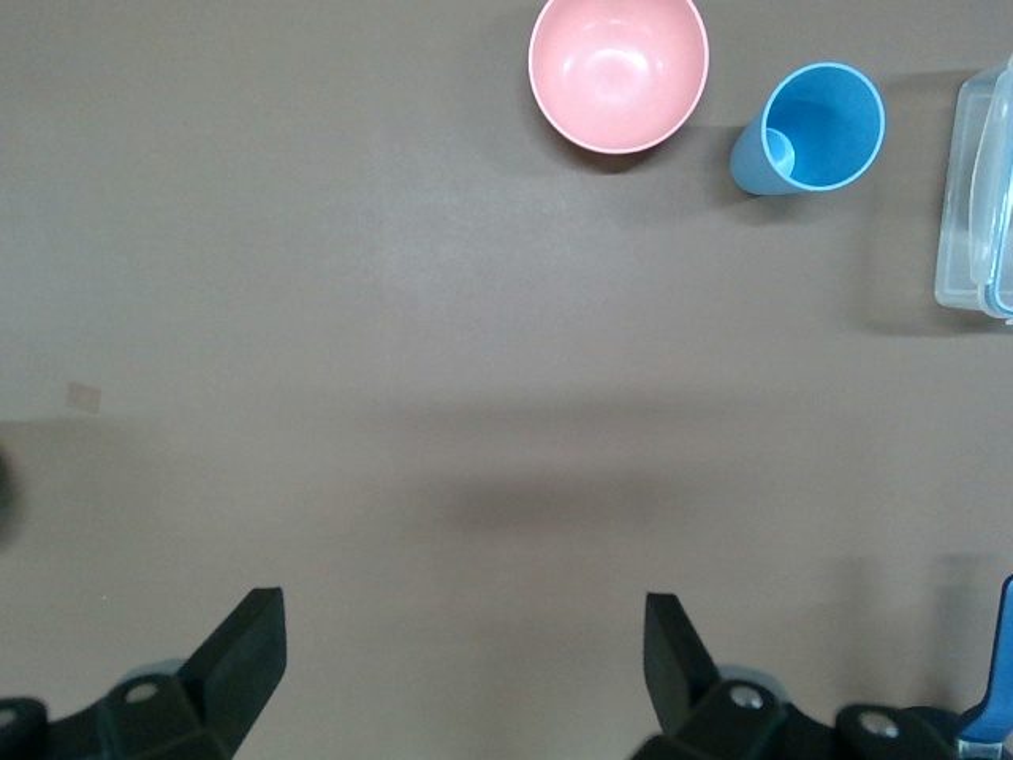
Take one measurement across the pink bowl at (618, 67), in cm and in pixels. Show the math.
Physical span ~ 13.3 cm
Edge pixels: (529, 76), (705, 76)
Span in pixels = 705 - 529 = 176 px
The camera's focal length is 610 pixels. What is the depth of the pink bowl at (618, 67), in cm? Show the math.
Depth = focal length * physical span / span in pixels = 610 * 13.3 / 176 = 46.1 cm
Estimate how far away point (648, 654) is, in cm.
14.3
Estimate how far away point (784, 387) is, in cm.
54.4
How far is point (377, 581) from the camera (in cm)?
57.4
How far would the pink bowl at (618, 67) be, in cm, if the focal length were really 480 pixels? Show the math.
Depth = focal length * physical span / span in pixels = 480 * 13.3 / 176 = 36.3 cm
